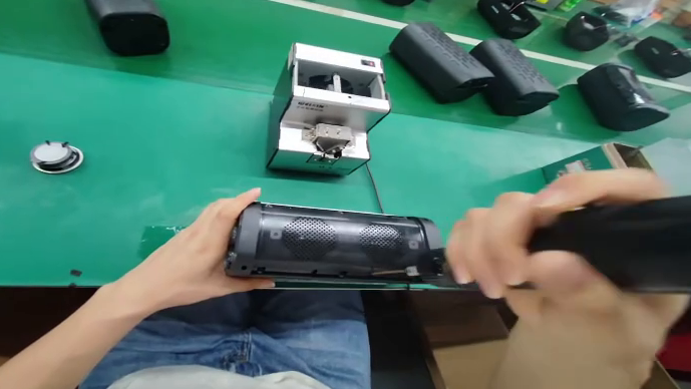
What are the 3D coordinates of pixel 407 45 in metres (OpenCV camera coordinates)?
(0.134, -0.431, 0.662)

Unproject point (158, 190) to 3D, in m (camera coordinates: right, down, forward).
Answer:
(-0.238, -0.004, 0.370)

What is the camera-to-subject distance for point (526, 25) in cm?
99.9

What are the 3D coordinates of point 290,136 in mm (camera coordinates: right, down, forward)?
(-72, -98, 389)

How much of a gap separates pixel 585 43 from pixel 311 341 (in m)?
1.470

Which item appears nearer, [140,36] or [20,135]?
[20,135]

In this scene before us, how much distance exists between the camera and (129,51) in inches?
16.62

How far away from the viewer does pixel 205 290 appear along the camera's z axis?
316 mm

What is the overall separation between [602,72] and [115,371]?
1.304 meters

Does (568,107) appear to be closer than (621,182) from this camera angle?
No

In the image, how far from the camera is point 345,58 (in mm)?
393

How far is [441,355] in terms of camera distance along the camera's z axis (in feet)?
2.976

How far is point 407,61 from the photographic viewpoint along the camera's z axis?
2.248 ft

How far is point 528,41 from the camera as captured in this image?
1414mm

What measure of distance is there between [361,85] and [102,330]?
457 millimetres

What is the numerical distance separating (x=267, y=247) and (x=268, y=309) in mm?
293

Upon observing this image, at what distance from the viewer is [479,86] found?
661 mm

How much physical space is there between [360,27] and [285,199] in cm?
78.5

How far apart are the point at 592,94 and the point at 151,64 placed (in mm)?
1104

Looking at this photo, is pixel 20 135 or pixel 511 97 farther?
pixel 511 97

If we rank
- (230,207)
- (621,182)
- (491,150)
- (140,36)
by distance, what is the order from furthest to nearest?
(491,150) > (140,36) > (230,207) > (621,182)

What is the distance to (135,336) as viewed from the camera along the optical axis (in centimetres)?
40.8

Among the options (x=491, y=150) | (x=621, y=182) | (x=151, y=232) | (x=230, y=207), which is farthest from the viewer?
(x=491, y=150)
